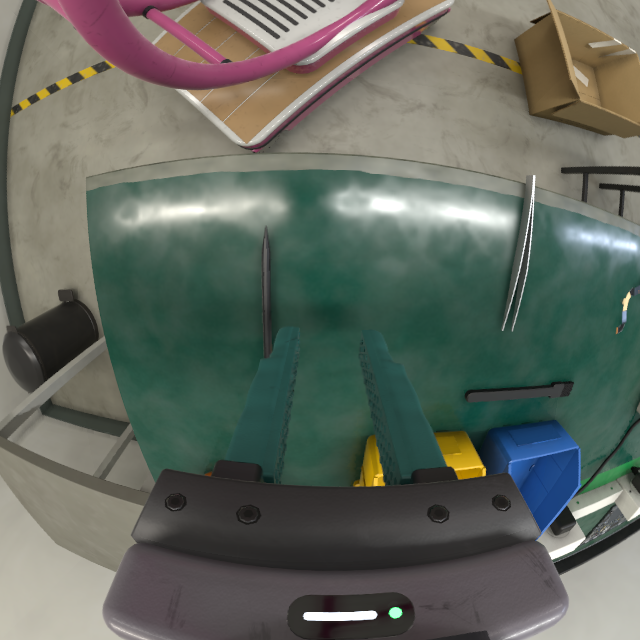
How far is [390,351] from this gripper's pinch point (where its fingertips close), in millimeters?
74

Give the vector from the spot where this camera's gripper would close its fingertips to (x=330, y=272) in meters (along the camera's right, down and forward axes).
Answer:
(0.002, -0.044, 0.035)

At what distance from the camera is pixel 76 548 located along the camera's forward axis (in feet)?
1.501

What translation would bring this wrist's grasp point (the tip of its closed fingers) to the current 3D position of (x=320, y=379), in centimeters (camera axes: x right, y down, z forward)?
(-0.5, 3.3, 6.5)

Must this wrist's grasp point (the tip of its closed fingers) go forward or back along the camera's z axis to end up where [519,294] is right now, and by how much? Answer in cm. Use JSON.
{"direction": "forward", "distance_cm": 3.2}

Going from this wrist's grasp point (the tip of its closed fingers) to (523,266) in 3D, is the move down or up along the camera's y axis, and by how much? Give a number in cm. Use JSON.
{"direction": "up", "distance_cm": 5.2}

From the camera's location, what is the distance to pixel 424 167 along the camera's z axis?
0.175 m

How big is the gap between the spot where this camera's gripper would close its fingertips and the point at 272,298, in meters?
0.063

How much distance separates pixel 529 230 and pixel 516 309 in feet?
0.201

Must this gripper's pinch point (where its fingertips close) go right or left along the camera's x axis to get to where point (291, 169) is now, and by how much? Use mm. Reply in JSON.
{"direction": "left", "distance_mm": 23}

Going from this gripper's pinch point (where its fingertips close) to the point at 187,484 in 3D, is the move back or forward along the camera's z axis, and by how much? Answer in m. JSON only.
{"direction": "back", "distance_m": 0.114}

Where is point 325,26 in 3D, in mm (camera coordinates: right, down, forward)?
(12, -662, 472)

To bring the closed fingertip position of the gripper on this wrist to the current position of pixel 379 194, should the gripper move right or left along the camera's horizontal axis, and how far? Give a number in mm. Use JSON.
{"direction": "right", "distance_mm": 33}

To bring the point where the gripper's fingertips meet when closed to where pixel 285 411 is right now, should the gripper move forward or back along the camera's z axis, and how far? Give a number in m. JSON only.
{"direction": "back", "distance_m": 0.067}

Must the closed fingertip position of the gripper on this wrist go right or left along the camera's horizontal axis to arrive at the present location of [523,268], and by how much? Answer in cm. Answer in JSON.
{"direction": "right", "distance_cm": 14.6}

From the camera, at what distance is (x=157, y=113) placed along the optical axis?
2.497ft

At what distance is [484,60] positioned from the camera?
2.200ft

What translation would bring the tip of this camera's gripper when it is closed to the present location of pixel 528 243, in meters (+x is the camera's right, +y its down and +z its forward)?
(0.146, -0.068, 0.016)
